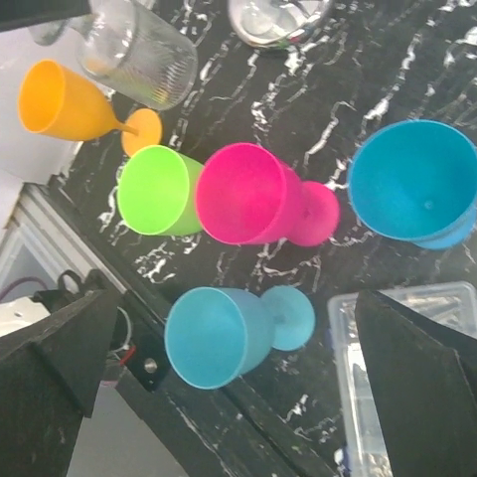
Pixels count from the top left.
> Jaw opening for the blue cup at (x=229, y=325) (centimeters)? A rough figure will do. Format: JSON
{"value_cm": 7}
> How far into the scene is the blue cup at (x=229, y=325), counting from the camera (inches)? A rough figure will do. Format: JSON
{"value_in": 17}
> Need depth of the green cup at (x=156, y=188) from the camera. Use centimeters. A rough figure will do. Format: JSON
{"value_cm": 44}
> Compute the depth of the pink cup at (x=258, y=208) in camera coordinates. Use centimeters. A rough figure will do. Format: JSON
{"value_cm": 44}
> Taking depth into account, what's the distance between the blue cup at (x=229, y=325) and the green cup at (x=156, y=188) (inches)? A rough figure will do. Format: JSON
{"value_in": 6}
